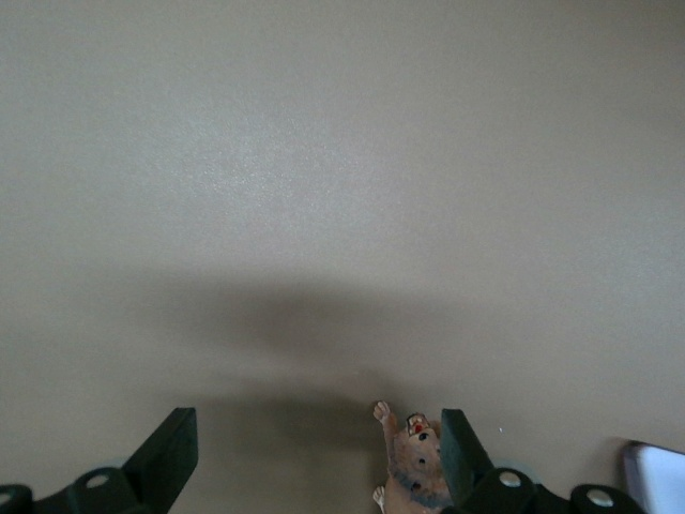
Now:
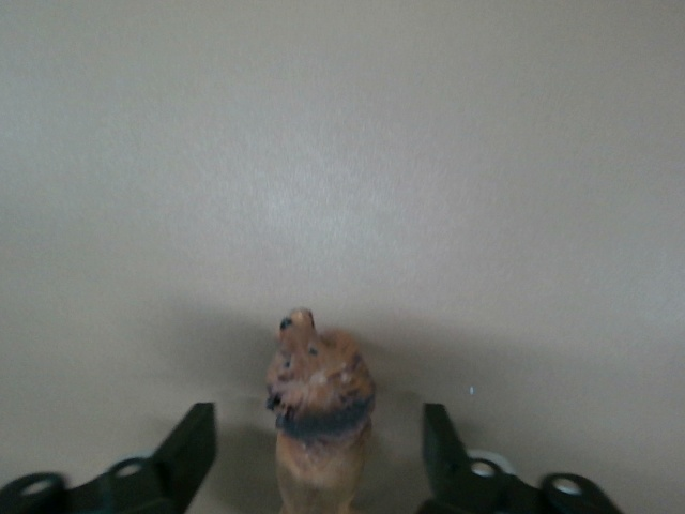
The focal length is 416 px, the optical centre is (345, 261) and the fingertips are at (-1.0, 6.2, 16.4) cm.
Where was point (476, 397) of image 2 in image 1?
[504, 434]
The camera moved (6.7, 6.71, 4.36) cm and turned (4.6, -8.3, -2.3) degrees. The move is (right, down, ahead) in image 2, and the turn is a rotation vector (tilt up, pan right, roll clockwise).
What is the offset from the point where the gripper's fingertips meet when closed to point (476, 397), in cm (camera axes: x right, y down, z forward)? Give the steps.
In image 1: (504, 434)
Lens distortion: small
Without the rotation = (504, 434) rotated by (-4.6, 8.3, 2.3) degrees = (577, 497)
Shift in x = 577 - 476 = 101 px
Pixels from centre = 577 - 345 = 232 px
Depth = (focal length · move right - pixels from centre · move ahead) / shift = (416 · 6.7 - 232 · 4.36) / 101 = (2787.2 - 1011.52) / 101 = 1775.68 / 101 = 17.6 cm
Right of the camera = (x - centre x) · depth / focal length = (476 - 345) · 17.6 / 416 = 5.5 cm
Down from the camera = (y - centre y) · depth / focal length = (397 - 261) · 17.6 / 416 = 5.8 cm
Offset = (right, down, depth) - fingertips = (5.5, 5.8, 17.6) - (-1.0, 6.2, 16.4) = (6.5, -0.4, 1.2) cm
Between the fingers? no
